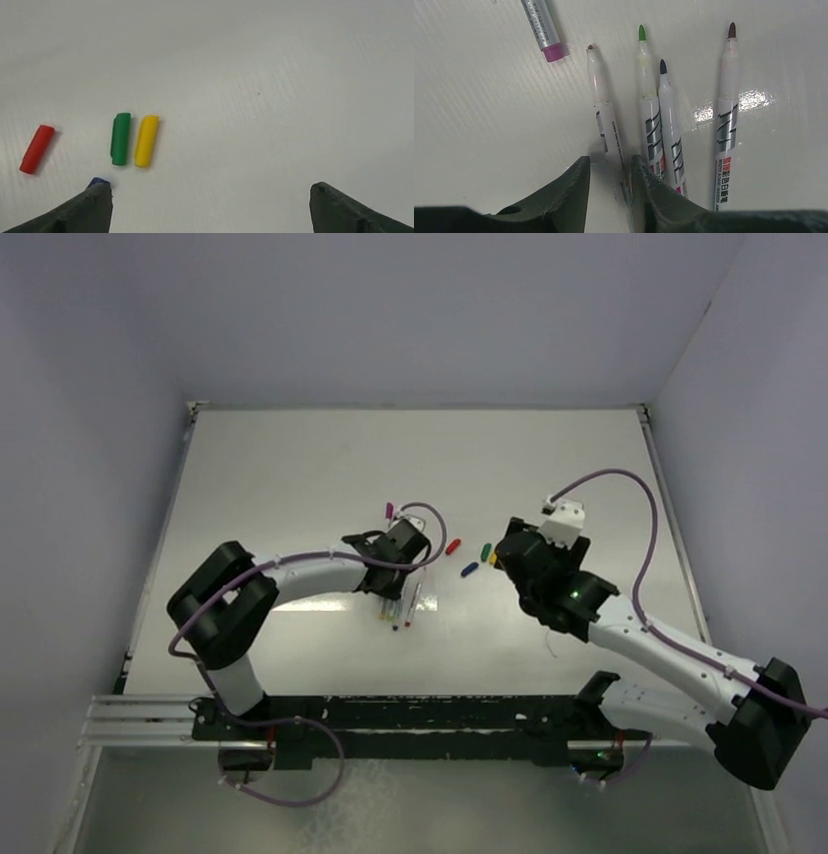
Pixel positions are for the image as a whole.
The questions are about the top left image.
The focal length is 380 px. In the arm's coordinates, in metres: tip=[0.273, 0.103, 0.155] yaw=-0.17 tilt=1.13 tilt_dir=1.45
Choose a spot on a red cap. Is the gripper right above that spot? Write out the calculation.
Red cap: at (37, 149)
Going straight down, the gripper lands at: (229, 214)
Gap right in the image ≈ -0.153 m
Gap up in the image ≈ 0.052 m
Image right, in the arm's axes = (cos(yaw), sin(yaw)) = (cos(-0.17), sin(-0.17)) = (0.986, -0.169)
Image up, in the arm's axes = (-sin(yaw), cos(yaw)) = (0.169, 0.986)
Move = gap right × image right + gap up × image up = -0.153 × (0.986, -0.169) + 0.052 × (0.169, 0.986) = (-0.142, 0.077) m
New position = tip + move = (0.273, 0.103) + (-0.142, 0.077) = (0.131, 0.180) m
Distance to move = √((-0.142)² + 0.077²) = 0.162 m
Lined up (within 0.02 m)? 0.162 ≥ 0.02, so no
